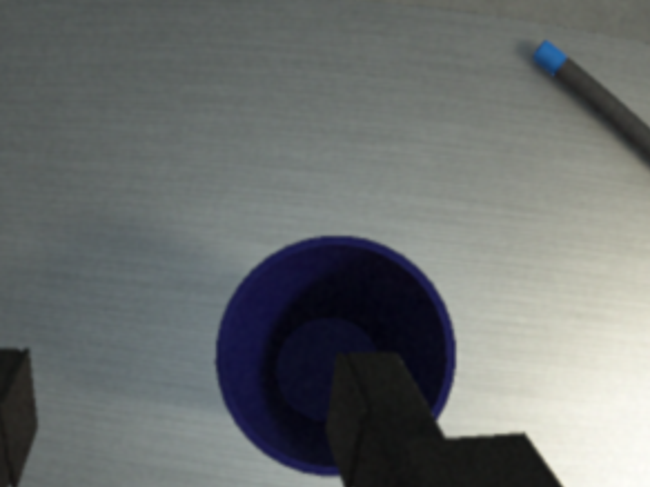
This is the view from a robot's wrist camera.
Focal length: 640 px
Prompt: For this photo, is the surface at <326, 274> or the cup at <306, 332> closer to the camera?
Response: surface at <326, 274>

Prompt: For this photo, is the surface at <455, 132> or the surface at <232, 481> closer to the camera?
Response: surface at <232, 481>

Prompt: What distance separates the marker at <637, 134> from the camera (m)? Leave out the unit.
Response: 0.299

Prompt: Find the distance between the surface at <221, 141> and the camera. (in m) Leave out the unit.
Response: 0.305

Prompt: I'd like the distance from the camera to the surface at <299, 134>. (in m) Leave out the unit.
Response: 0.307

